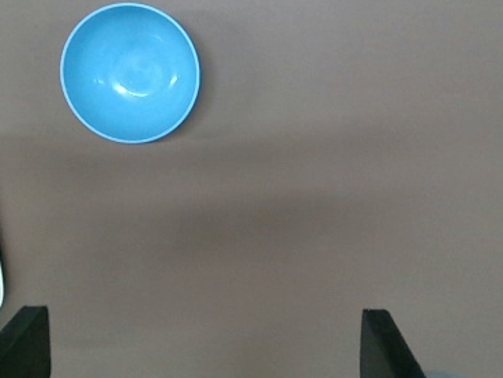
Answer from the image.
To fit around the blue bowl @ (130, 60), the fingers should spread 0.13 m.
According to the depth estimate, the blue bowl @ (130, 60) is 0.55 m from the camera.
